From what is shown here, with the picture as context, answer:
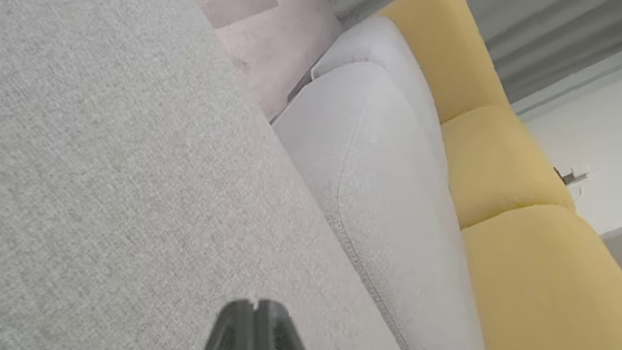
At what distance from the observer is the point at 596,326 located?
1.076 m

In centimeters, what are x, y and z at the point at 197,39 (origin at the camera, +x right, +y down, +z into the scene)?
(-7.6, -8.8, 37.4)

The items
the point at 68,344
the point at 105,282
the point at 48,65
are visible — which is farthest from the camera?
the point at 48,65

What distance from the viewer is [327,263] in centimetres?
38.0

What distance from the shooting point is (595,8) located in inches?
136.49

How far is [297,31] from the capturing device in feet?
8.001

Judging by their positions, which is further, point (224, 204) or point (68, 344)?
point (224, 204)

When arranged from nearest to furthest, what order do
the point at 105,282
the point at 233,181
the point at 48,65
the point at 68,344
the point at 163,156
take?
the point at 68,344 < the point at 105,282 < the point at 48,65 < the point at 163,156 < the point at 233,181

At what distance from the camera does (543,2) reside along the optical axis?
11.450 ft

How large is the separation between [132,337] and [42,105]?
0.092 m

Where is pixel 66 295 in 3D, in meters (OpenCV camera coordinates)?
(-0.078, 0.038, 0.163)

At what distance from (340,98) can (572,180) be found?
1576 mm

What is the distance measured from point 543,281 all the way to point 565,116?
6.429 feet

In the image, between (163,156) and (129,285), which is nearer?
(129,285)

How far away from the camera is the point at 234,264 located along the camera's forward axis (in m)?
0.260

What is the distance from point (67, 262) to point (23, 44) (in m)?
0.092

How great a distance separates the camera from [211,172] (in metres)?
0.288

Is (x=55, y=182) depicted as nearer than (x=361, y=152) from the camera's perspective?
Yes

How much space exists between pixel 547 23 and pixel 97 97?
3703mm

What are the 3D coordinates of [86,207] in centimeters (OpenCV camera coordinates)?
(-8.1, 1.1, 19.1)

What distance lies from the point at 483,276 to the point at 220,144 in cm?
124.2

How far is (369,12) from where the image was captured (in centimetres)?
362.2

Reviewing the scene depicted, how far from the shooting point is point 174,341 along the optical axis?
0.196m
